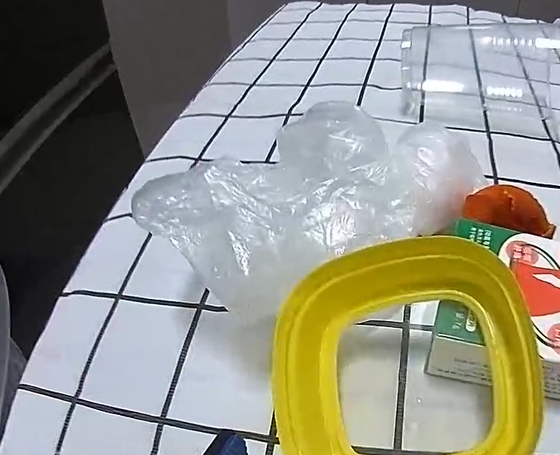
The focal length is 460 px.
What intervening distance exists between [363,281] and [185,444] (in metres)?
0.077

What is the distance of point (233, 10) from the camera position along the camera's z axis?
1.088m

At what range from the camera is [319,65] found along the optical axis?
328 mm

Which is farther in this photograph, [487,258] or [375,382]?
[375,382]

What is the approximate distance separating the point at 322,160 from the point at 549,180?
122 mm

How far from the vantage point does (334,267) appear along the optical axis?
5.03 inches

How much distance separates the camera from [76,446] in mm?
136

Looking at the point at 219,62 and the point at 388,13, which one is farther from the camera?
the point at 219,62

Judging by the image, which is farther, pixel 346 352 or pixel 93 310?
pixel 93 310

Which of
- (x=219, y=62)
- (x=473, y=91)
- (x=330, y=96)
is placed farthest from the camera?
(x=219, y=62)

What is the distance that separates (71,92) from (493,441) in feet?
2.186

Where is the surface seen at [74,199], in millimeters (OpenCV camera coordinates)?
(-310, -53, 634)

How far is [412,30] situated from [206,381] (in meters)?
0.216

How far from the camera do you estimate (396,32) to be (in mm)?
368

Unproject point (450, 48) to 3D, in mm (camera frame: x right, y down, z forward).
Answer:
(89, -106, 235)

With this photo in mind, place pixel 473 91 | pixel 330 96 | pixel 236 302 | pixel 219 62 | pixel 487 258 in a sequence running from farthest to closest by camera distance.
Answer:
pixel 219 62, pixel 330 96, pixel 473 91, pixel 236 302, pixel 487 258

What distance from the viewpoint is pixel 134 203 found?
140mm

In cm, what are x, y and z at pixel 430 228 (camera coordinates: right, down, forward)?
(5.5, 0.0, 16.3)

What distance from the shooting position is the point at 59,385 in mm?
155

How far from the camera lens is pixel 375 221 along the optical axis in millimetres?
160

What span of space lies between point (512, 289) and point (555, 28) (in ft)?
0.640

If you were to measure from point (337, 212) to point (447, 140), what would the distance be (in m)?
0.059

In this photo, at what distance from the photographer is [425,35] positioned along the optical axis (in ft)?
0.779
